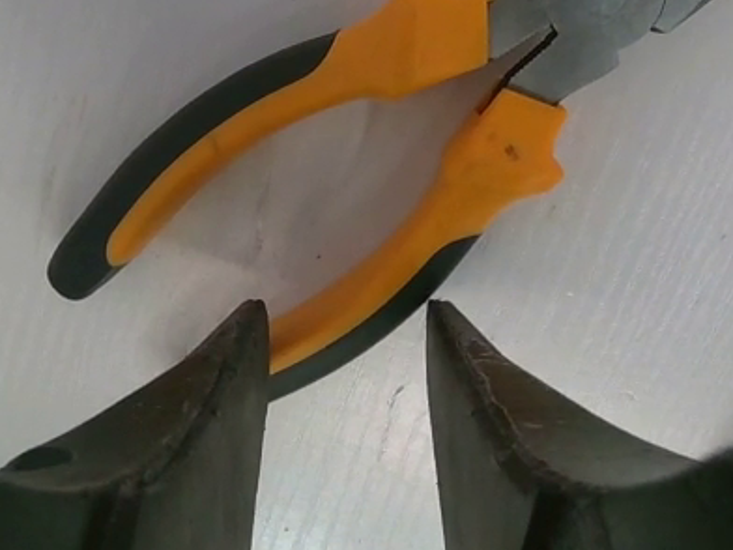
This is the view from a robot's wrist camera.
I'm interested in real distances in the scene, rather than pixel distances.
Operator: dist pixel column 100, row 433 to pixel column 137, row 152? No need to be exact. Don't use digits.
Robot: three inches
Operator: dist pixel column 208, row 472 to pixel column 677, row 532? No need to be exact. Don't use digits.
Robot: two inches
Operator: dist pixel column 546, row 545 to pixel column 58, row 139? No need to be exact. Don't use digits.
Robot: five inches
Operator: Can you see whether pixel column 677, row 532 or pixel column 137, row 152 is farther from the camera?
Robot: pixel column 137, row 152
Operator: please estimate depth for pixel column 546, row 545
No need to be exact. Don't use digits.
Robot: two inches
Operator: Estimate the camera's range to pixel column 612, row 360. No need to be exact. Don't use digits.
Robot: six inches
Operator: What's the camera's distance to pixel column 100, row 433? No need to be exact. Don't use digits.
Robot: three inches
